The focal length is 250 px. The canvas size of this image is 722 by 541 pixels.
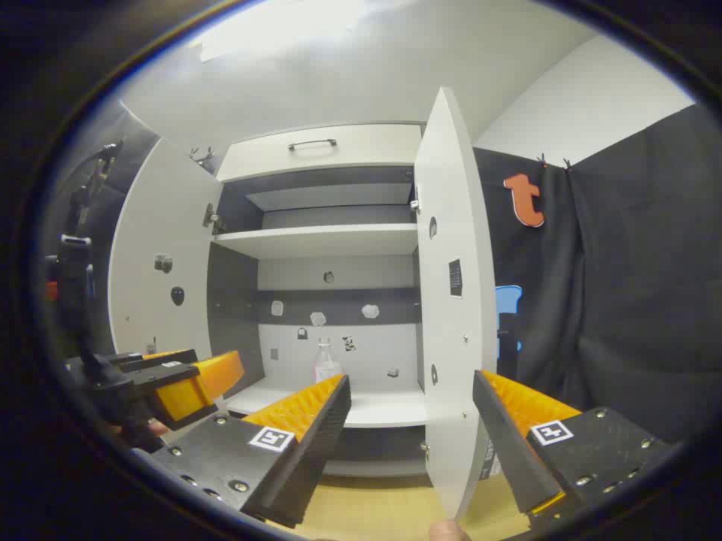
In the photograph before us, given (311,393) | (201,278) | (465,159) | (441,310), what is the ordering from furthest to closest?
(201,278)
(441,310)
(465,159)
(311,393)

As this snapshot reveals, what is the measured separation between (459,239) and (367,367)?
0.600 metres

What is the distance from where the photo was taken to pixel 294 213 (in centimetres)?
73.0

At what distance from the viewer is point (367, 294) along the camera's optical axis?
2.364ft

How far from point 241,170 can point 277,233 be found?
0.713 ft

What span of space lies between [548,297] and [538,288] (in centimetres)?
6.2

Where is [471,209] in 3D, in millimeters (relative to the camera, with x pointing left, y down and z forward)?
(-102, -67, 201)

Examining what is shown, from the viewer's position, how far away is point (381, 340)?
70.2 cm

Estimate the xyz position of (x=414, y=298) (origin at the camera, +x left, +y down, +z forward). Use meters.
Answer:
(-0.159, 0.097, 0.708)

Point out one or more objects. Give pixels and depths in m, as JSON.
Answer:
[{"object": "bottle", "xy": [326, 363], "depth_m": 0.518}]

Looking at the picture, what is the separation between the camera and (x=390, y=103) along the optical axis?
3.970ft

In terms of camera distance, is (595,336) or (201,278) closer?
(201,278)

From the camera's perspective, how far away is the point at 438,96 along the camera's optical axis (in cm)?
25.5

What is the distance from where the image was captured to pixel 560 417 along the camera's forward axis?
58mm

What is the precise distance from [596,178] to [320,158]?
102.3cm

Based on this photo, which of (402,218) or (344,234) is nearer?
(344,234)

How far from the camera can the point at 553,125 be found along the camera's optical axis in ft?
2.453

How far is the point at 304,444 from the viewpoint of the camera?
72mm
